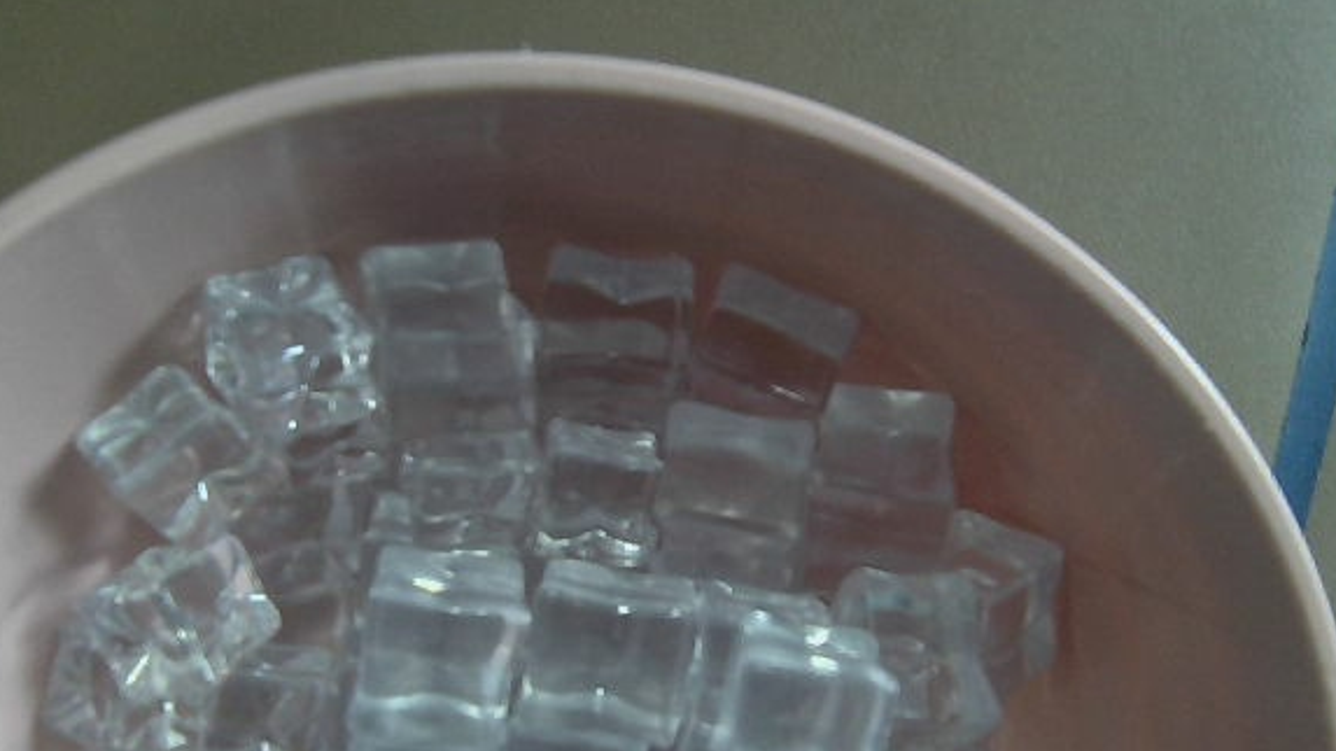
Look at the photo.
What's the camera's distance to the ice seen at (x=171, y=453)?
0.158 m.
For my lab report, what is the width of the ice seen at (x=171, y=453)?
0.022 m.
